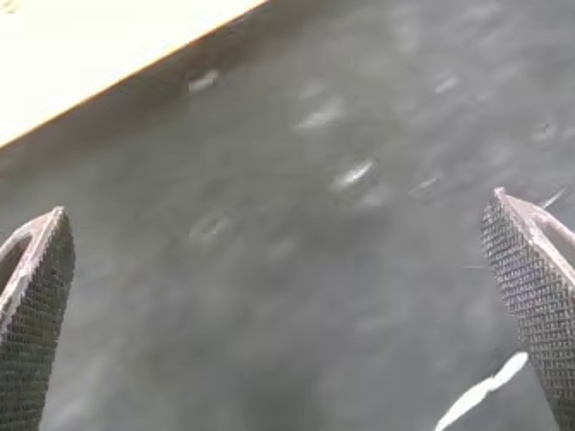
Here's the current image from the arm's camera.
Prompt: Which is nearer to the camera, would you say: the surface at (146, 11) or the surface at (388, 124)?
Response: The surface at (146, 11)

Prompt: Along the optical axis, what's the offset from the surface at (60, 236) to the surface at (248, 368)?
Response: 13.2 cm

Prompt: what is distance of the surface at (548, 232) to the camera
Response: 10.7 cm

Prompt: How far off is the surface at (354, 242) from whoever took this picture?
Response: 26.9 cm

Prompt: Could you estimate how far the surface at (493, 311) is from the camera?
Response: 26.8 cm

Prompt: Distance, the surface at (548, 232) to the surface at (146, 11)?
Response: 20.7 cm

